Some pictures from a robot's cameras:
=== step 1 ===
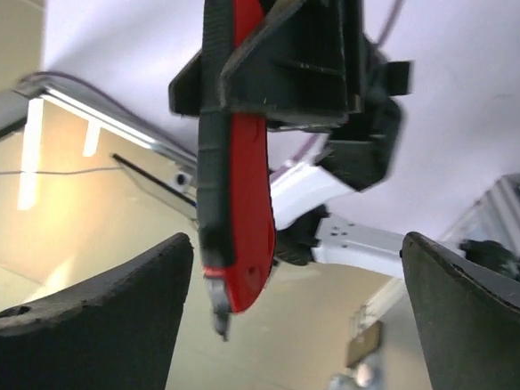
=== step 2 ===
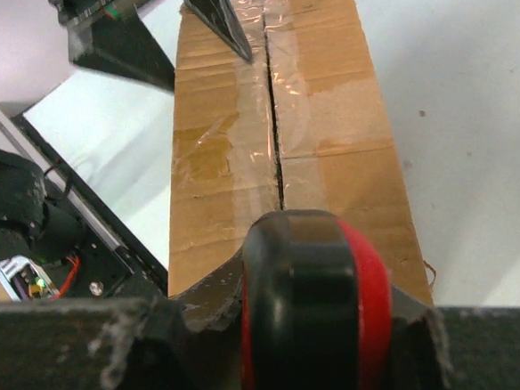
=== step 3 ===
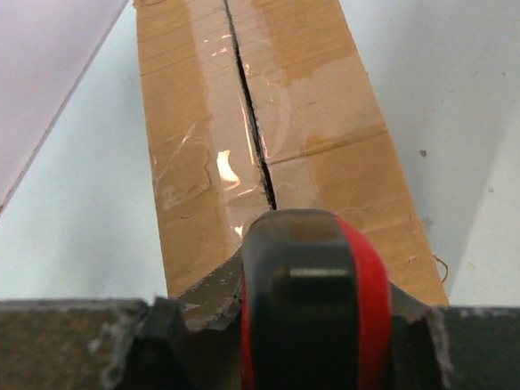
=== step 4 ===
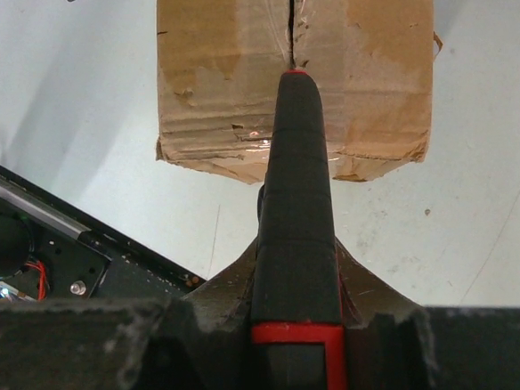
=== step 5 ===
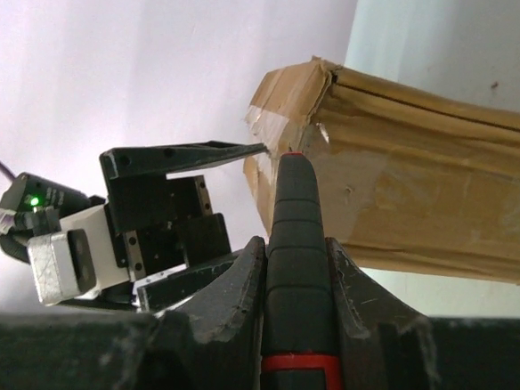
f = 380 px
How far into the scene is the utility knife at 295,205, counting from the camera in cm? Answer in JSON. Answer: {"estimate_cm": 13.6}
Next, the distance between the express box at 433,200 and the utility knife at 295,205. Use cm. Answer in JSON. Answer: {"estimate_cm": 15.9}
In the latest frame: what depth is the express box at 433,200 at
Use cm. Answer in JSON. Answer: {"estimate_cm": 25.3}
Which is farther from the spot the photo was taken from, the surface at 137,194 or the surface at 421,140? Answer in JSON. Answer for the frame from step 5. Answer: {"estimate": "surface at 137,194"}
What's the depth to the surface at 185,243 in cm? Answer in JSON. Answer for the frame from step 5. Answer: {"estimate_cm": 32.2}
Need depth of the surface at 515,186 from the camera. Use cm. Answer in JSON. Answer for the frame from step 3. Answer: {"estimate_cm": 35.3}
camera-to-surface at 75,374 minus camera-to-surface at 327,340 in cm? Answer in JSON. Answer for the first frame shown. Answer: {"estimate_cm": -165.3}
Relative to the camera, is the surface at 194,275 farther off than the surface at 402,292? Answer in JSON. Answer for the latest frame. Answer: {"estimate": false}
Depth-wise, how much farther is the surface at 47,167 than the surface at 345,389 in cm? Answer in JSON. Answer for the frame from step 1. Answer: {"estimate_cm": 15.1}
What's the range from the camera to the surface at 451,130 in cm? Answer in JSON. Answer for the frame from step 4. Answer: {"estimate_cm": 36.5}
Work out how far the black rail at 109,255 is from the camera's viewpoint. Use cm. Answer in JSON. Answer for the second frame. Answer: {"estimate_cm": 46.1}
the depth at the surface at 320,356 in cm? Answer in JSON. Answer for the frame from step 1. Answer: {"estimate_cm": 172.0}
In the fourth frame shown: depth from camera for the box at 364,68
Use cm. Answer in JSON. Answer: {"estimate_cm": 17.5}
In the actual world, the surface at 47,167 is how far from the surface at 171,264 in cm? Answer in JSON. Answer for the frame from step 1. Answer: {"estimate_cm": 101.2}
